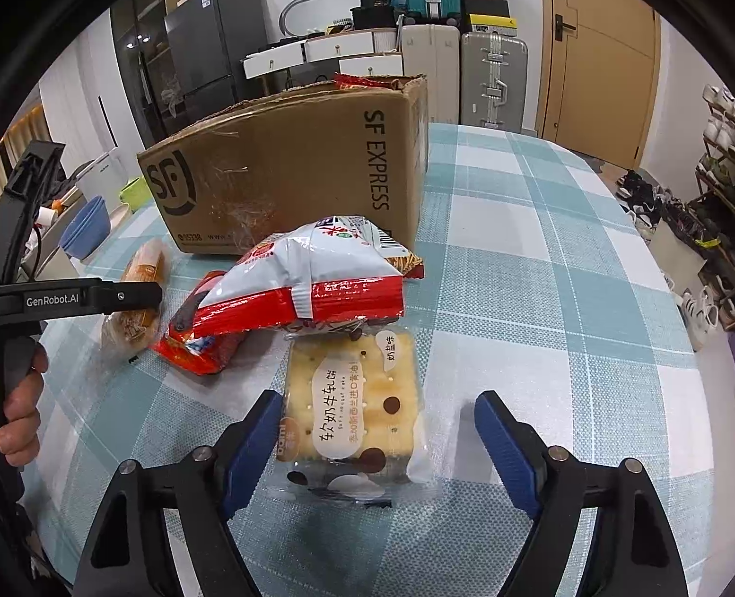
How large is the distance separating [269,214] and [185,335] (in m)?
0.100

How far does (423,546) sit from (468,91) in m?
1.989

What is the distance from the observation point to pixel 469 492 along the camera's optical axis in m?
0.109

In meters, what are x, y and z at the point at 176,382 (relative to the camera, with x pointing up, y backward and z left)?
(-0.056, -0.169, 0.137)

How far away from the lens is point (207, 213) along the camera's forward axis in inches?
8.09

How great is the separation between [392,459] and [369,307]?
59mm

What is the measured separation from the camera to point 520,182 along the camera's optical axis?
304mm

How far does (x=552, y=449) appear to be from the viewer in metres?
0.066

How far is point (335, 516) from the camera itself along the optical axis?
0.109m

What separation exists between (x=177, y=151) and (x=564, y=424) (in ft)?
1.020

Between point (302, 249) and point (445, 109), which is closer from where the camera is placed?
point (302, 249)

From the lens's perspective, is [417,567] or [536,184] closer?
[417,567]

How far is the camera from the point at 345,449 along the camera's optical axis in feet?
0.329

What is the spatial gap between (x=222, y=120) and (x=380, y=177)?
0.112 meters

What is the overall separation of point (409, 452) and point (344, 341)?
2.30 inches

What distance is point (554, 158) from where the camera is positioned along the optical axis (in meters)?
0.369

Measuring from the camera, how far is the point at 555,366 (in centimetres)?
14.7

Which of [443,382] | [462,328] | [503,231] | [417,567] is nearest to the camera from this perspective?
[417,567]

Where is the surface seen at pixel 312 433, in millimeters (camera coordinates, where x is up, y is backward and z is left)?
(-53, -105, 22)

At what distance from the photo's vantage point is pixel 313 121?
133 millimetres

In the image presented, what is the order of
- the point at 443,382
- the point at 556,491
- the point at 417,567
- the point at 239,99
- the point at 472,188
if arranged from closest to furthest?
the point at 556,491
the point at 417,567
the point at 443,382
the point at 472,188
the point at 239,99

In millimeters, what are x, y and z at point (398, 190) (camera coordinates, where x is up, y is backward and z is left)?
(61, -155, -17)

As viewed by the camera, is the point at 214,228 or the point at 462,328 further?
the point at 214,228
